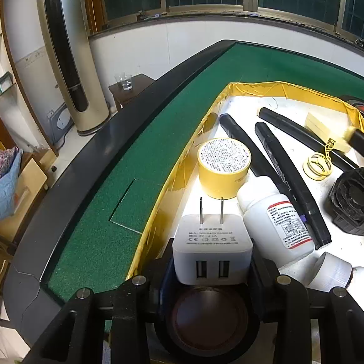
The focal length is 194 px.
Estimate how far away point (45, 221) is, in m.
0.13
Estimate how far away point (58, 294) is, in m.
0.10
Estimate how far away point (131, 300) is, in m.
0.07
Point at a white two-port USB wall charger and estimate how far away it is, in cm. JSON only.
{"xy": [212, 248], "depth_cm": 9.2}
